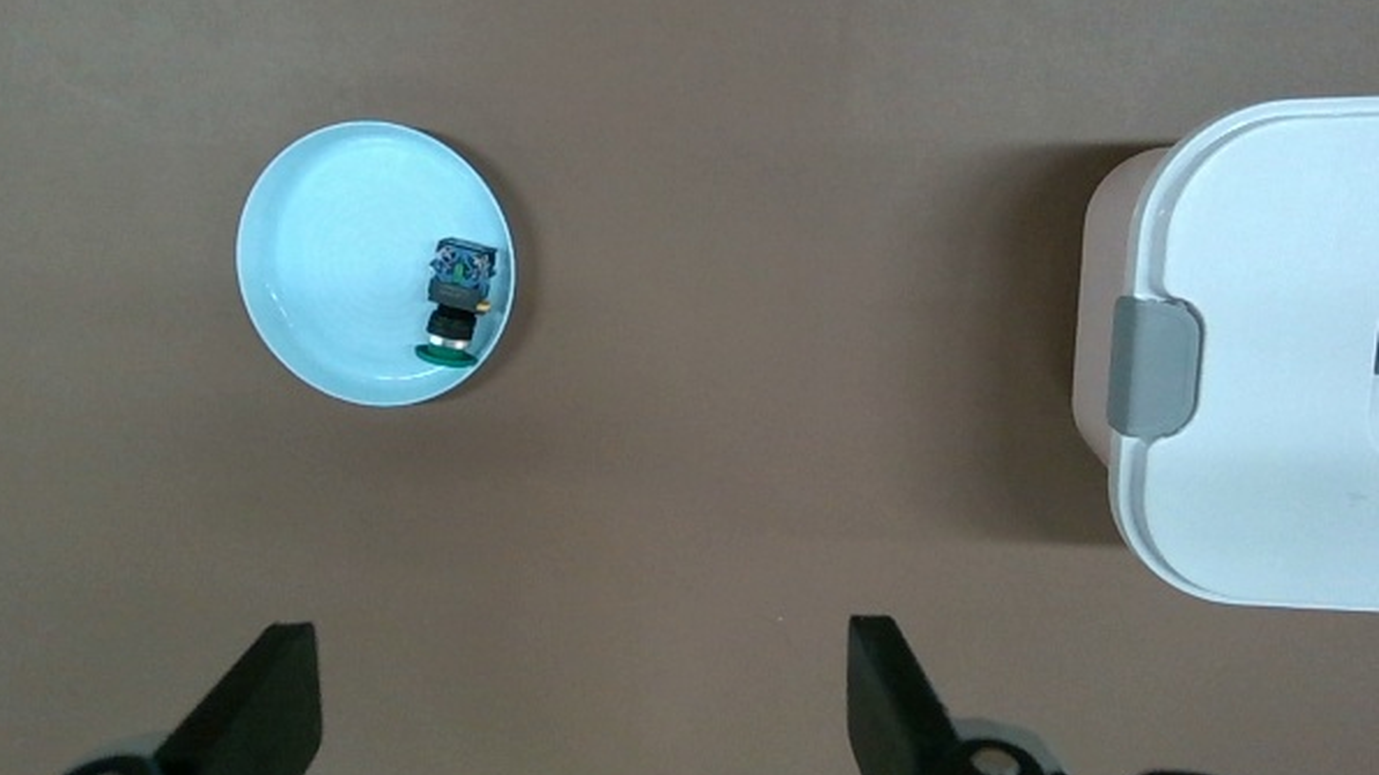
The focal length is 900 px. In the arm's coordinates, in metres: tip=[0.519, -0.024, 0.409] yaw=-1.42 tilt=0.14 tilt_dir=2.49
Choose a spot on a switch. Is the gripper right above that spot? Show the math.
Switch: pixel (456, 299)
Spot straight below the gripper: (697, 272)
Gap right in the picture ≈ -0.148 m
Gap up in the picture ≈ -0.012 m
Picture right, in the arm's axes = (cos(yaw), sin(yaw)) = (cos(-1.42), sin(-1.42)) = (0.150, -0.989)
Picture up, in the arm's axes = (-sin(yaw), cos(yaw)) = (0.989, 0.150)
Move = gap right * picture right + gap up * picture up = -0.148 * (0.150, -0.989) + (-0.012) * (0.989, 0.150) = (-0.034, 0.145) m
New position = tip + move = (0.519, -0.024) + (-0.034, 0.145) = (0.485, 0.121) m
Distance to move = sqrt((-0.034)^2 + 0.145^2) = 0.149 m
Lined up (within 0.02 m)? 0.149 >= 0.02, so no
